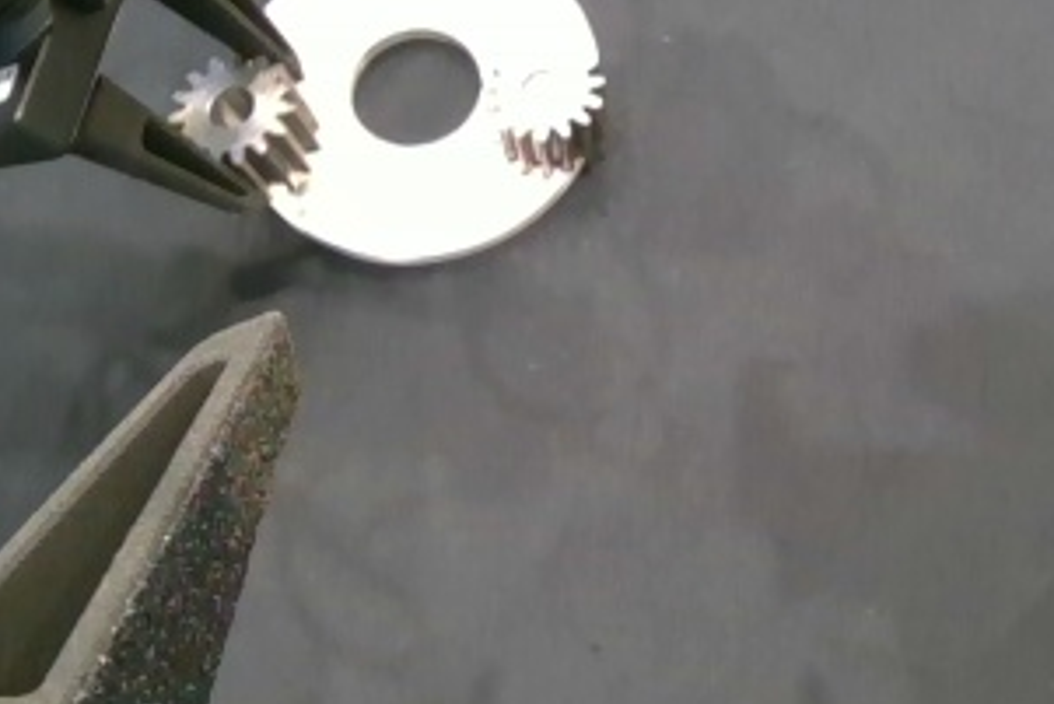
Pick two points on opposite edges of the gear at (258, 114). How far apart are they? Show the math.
True span ≈ 3.7 cm
Edge pixels: (224, 158), (290, 76)
Span in pixels = √((290 − 224)² + (158 − 76)²) = 105 px
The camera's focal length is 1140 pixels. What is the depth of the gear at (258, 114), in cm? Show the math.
Distance from the camera = focal length × true span ÷ span in pixels = 1140 × 3.7 ÷ 105 = 40.2 cm
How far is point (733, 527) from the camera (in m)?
0.381
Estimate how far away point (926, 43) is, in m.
0.433
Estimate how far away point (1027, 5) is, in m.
0.436
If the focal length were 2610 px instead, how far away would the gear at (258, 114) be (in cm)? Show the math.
Distance from the camera = focal length × true span ÷ span in pixels = 2610 × 3.7 ÷ 105 = 92.0 cm
